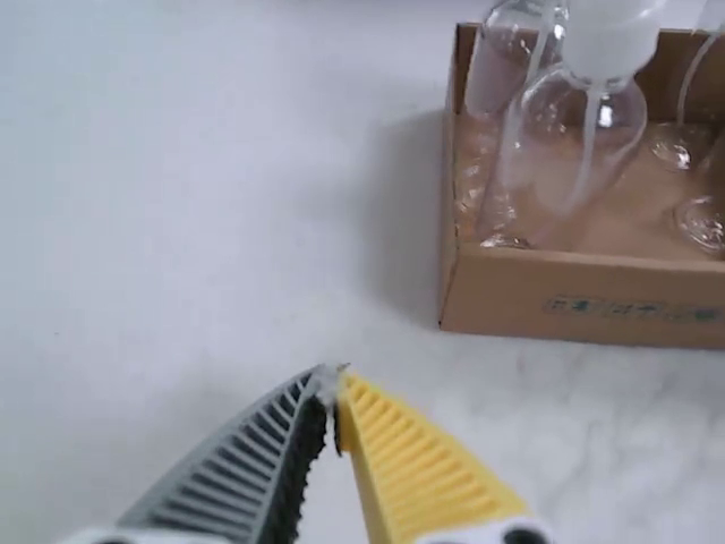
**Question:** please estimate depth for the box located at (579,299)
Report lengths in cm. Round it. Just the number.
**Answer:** 22

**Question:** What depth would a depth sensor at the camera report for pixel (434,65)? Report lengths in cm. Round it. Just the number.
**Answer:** 38

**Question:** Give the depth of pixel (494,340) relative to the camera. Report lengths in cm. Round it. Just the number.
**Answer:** 26

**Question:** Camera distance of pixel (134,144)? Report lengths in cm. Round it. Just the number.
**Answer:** 34

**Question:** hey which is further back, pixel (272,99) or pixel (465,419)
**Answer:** pixel (272,99)

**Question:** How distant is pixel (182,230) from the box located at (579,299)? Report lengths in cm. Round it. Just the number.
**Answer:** 22

